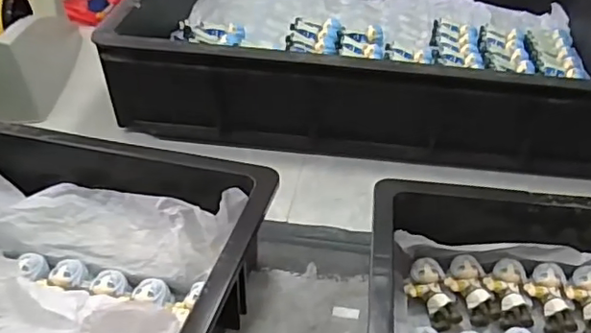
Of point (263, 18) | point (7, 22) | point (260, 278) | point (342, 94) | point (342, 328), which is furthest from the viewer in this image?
point (263, 18)

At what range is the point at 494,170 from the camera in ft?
1.978

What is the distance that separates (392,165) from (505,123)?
12.9 centimetres

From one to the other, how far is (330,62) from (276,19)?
10.85 inches

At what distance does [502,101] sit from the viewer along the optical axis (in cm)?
54.5

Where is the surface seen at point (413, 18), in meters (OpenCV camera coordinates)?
(0.178, -0.221, 0.810)

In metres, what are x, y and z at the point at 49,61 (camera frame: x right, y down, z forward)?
(-0.295, -0.127, 0.716)

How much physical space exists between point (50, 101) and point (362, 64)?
383 millimetres

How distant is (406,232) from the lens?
43.6cm

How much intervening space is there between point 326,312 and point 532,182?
29.0 cm

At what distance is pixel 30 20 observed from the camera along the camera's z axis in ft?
2.264

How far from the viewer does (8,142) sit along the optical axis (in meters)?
0.538

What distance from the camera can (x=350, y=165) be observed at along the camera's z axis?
60.1 centimetres

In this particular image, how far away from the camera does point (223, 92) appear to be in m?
0.590

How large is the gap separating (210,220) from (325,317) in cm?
12.4

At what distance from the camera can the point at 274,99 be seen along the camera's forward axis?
585 millimetres

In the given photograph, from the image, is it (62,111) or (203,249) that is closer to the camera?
(203,249)

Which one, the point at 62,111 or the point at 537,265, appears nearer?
the point at 537,265

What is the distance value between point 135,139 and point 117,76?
0.072 m

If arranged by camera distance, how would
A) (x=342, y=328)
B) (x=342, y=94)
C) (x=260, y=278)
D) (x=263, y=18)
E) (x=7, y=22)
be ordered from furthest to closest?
(x=263, y=18), (x=7, y=22), (x=342, y=94), (x=260, y=278), (x=342, y=328)

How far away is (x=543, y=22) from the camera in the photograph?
0.820 metres

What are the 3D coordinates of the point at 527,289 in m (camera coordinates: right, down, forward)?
(0.199, 0.105, 0.451)

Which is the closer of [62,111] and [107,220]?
[107,220]
